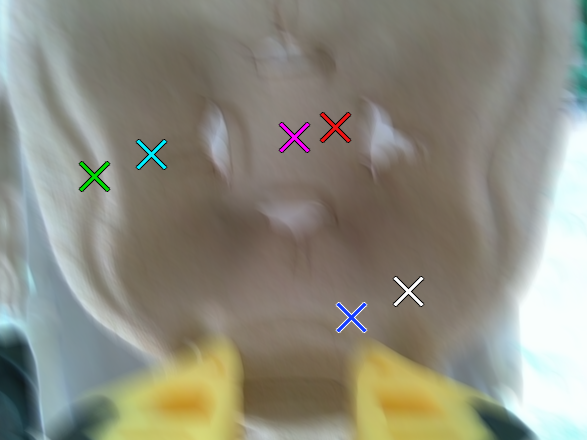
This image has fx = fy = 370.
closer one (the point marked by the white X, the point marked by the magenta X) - The point marked by the white X
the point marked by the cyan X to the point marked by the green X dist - 1.5 cm
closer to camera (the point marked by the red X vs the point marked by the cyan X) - The point marked by the cyan X
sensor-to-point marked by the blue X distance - 8.9 cm
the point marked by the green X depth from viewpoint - 7.8 cm
